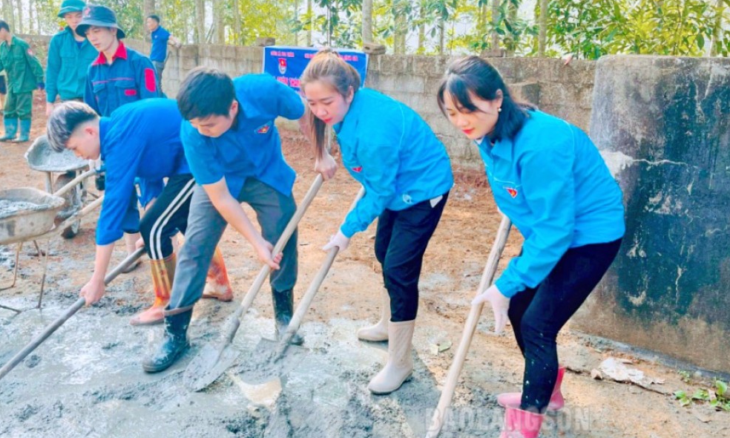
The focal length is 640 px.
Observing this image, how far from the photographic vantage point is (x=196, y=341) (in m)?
3.63

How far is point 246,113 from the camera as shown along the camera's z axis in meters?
3.08

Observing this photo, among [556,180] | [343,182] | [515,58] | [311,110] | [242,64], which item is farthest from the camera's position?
[242,64]

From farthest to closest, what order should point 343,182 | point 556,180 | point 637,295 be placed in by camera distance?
point 343,182 → point 637,295 → point 556,180

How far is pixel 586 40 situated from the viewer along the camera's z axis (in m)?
6.95

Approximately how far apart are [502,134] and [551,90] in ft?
14.3

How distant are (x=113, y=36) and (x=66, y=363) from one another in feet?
7.81

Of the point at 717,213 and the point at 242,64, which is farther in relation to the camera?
the point at 242,64

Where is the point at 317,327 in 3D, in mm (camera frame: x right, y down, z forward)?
(-282, 651, 3808)

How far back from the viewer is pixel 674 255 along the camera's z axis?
123 inches

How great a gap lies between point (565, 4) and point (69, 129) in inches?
239

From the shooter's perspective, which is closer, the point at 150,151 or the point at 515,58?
the point at 150,151

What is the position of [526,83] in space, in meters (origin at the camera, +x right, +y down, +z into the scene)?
(1.59, -1.34, 6.27)

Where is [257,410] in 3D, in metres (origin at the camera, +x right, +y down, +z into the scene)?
(-0.50, 0.89, 2.94)

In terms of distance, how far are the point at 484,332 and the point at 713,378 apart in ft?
3.84

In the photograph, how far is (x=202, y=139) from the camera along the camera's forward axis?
2.96 meters

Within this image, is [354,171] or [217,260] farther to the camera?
[217,260]

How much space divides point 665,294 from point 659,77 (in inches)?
42.1

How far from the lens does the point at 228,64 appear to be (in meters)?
10.6

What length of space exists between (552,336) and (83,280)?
3.53m

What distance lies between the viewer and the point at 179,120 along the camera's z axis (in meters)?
3.46

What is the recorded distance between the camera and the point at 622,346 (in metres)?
3.40

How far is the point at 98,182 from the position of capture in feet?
17.3
